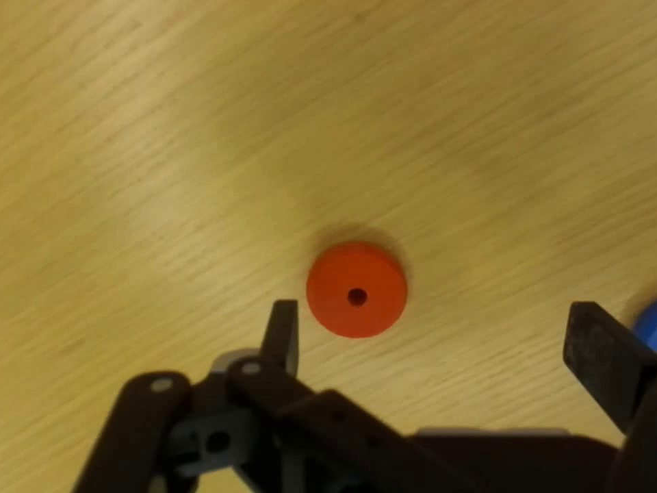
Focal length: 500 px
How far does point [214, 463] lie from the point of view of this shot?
115 mm

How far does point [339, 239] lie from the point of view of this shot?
185 mm

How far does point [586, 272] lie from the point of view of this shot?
187 mm

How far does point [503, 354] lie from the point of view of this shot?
201 mm

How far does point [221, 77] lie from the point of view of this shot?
165 mm

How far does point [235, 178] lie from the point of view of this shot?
178 mm

